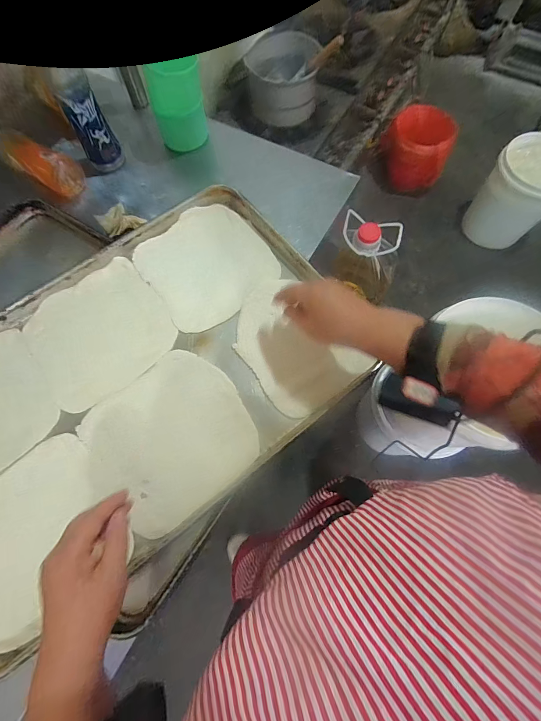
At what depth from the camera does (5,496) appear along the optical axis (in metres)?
0.42

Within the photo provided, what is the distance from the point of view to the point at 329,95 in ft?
4.61

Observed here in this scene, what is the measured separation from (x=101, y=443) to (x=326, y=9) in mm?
2080

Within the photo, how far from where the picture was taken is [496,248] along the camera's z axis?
1582mm

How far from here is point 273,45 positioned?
1.23 metres

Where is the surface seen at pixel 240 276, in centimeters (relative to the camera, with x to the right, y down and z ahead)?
(-4.8, -13.3, 52.1)

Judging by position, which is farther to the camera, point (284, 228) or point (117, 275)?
point (284, 228)

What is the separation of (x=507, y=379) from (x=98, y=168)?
817 mm

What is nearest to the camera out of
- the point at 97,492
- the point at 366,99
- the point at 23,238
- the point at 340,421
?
the point at 97,492

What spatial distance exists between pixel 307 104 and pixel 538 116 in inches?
52.45

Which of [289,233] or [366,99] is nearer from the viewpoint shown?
[289,233]

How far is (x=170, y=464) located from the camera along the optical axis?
438 mm

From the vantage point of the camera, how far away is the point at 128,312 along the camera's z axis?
50.2cm

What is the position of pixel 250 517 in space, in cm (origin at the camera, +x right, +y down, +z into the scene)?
(-7.4, 59.8, 125.9)

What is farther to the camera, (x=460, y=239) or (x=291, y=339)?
(x=460, y=239)

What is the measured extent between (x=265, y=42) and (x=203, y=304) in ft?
4.26

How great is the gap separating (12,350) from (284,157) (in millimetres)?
626

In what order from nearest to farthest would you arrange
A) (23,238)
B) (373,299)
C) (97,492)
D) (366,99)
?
1. (97,492)
2. (23,238)
3. (373,299)
4. (366,99)

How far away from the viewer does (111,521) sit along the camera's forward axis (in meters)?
0.32

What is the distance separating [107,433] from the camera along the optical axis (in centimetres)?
44.6

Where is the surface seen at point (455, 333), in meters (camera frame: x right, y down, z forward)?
(0.174, -0.026, 0.311)

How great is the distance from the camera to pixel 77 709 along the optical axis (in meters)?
0.24

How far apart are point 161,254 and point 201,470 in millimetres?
338
